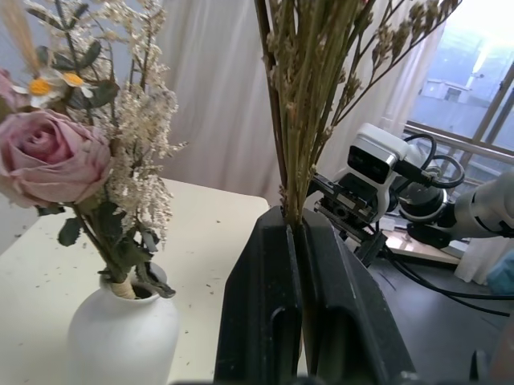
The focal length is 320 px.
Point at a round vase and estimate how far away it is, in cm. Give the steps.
Pixel: (122, 340)
Endpoints: (68, 332), (178, 332)
Apparent span = 178 - 68 = 110 px
Real span ≈ 7.6 cm
Distance from the camera = focal length × real span / apparent span = 320 × 7.6 / 110 = 22.1 cm
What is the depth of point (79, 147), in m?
0.152
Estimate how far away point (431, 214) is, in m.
0.419
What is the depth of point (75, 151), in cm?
15.0
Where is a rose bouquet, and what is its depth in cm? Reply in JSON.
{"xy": [84, 131], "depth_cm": 15.4}
